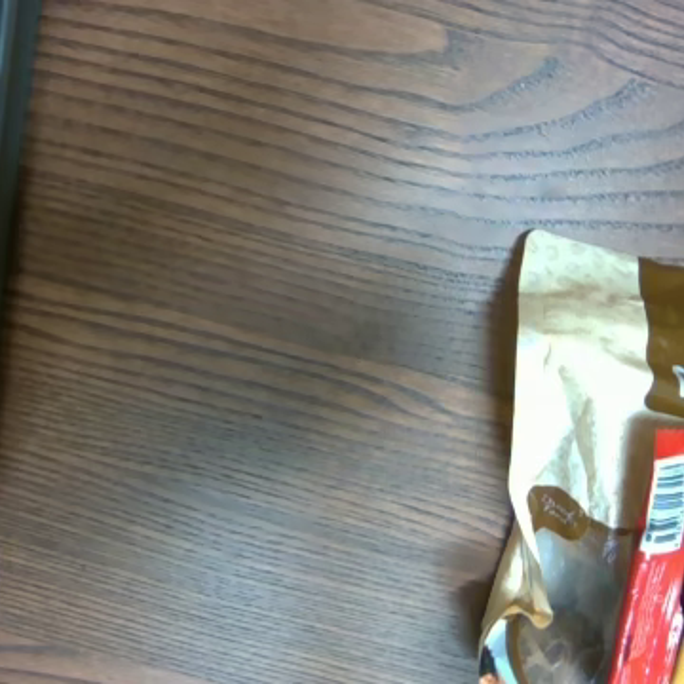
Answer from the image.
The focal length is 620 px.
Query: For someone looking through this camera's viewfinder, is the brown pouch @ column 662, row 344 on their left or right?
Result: right
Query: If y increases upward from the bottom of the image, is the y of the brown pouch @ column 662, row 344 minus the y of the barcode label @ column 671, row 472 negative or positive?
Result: positive
